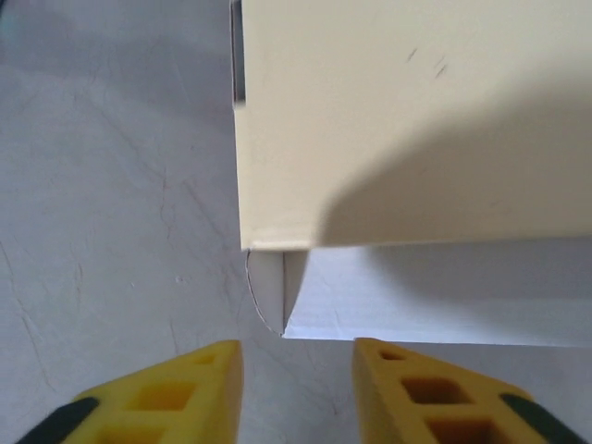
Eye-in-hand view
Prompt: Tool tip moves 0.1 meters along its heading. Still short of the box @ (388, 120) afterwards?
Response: no

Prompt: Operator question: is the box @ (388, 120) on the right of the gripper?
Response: yes

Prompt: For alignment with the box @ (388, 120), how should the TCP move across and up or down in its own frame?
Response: right: 0.028 meters and up: 0.052 meters

